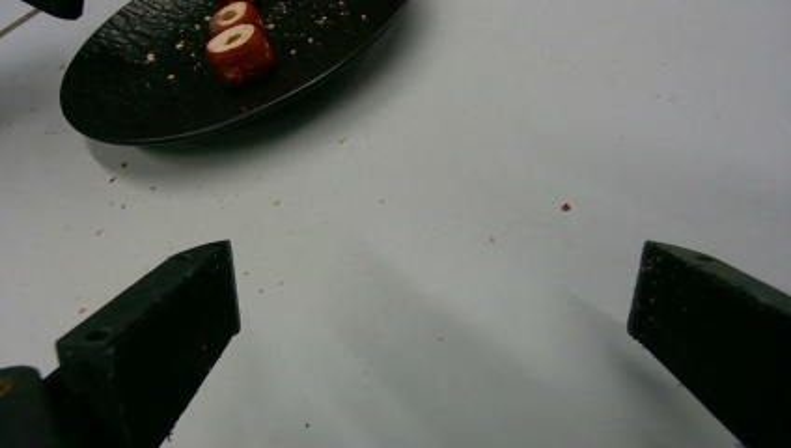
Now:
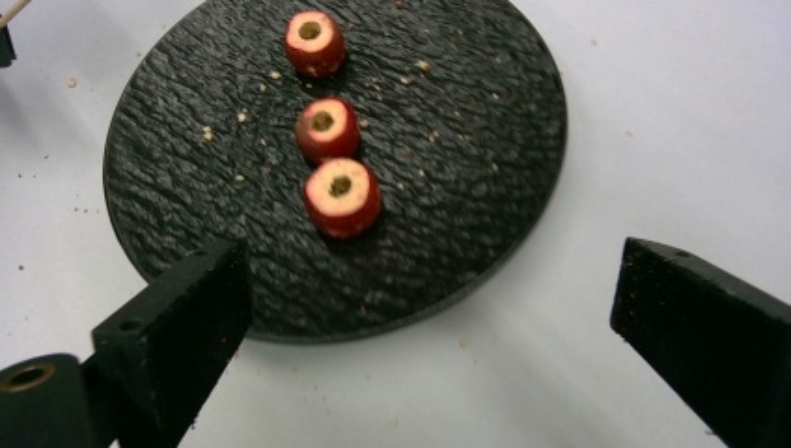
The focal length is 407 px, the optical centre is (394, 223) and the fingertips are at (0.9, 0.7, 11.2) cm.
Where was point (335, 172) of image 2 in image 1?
[231, 33]
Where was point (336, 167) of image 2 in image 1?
[232, 30]
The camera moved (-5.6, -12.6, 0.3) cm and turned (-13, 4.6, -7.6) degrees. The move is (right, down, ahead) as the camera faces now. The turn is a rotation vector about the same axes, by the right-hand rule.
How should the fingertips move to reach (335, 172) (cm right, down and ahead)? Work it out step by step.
Same point in image 1: (231, 33)
Lens distortion: small
Corrected for the turn = (231, 33) rotated by (13, -4.6, 7.6) degrees = (201, -134)
Parallax in y = -134 - 172 = -306 px
Pixels from centre = -134 - 223 = -357 px
Depth = (focal length × move down - pixels from centre × move ahead) / parallax = (407 × (-12.6) - (-357) × 0.3) / (-306) = (-5128.2 - (-107.1)) / (-306) = -5021.1 / (-306) = 16.4 cm
Right of the camera = (x - centre x) × depth / focal length = (335 - 394) × 16.4 / 407 = -2.4 cm
Down from the camera = (y - centre y) × depth / focal length = (172 - 223) × 16.4 / 407 = -2.1 cm
From the fingertips = (right, down, depth) - fingertips = (-2.4, -2.1, 16.4) - (0.9, 0.7, 11.2) = (-3.3, -2.8, 5.2) cm
If I closed now, would that point be between the fingertips? no
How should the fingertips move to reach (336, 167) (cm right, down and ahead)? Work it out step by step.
Same point in image 1: (232, 30)
Lens distortion: small
Corrected for the turn = (232, 30) rotated by (13, -4.6, 7.6) degrees = (202, -138)
Parallax in y = -138 - 167 = -305 px
Pixels from centre = -138 - 223 = -361 px
Depth = (focal length × move down - pixels from centre × move ahead) / parallax = (407 × (-12.6) - (-361) × 0.3) / (-305) = (-5128.2 - (-108.3)) / (-305) = -5019.9 / (-305) = 16.5 cm
Right of the camera = (x - centre x) × depth / focal length = (336 - 394) × 16.5 / 407 = -2.4 cm
Down from the camera = (y - centre y) × depth / focal length = (167 - 223) × 16.5 / 407 = -2.3 cm
From the fingertips = (right, down, depth) - fingertips = (-2.4, -2.3, 16.5) - (0.9, 0.7, 11.2) = (-3.3, -3.0, 5.3) cm
If I closed now, would that point be between the fingertips? no
